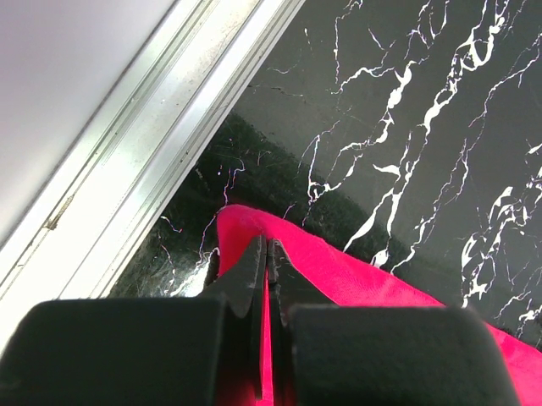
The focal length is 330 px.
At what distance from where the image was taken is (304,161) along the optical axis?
19.6cm

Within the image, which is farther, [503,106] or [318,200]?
[503,106]

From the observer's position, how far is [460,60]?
227mm

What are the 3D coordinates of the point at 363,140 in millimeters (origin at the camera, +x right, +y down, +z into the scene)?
(58, -42, 209)

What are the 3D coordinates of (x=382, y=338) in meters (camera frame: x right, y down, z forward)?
(0.011, 0.013, 0.032)

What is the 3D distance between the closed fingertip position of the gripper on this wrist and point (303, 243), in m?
0.042

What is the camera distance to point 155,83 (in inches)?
7.91

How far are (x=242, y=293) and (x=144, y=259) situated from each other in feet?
0.345

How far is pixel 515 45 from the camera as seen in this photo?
0.244m

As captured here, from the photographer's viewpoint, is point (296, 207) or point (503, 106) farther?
point (503, 106)

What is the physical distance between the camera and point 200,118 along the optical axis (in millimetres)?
181

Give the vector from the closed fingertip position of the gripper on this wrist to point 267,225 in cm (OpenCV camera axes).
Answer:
(-0.1, -0.9, 2.4)

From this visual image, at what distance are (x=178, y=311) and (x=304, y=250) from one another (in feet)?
0.503

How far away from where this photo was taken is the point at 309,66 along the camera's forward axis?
0.618ft

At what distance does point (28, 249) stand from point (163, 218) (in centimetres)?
9.1

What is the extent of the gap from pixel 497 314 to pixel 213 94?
297 mm

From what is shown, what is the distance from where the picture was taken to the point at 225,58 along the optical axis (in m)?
0.183

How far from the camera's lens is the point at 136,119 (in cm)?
20.0

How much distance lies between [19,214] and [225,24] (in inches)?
6.45

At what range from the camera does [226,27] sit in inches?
7.79

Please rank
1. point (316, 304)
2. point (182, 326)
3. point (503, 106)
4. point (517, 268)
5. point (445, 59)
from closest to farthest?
point (182, 326) → point (316, 304) → point (445, 59) → point (503, 106) → point (517, 268)

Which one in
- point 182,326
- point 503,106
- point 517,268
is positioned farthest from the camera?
point 517,268

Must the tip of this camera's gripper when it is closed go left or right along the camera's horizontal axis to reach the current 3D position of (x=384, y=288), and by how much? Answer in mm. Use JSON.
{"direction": "right", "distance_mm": 75}

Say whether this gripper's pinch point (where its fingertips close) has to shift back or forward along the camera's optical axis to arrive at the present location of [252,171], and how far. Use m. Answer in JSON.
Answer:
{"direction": "forward", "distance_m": 0.037}

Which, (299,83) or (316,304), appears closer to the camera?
(316,304)

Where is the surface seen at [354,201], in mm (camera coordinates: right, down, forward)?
(53, -3, 214)

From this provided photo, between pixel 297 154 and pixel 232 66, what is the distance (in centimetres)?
6.1
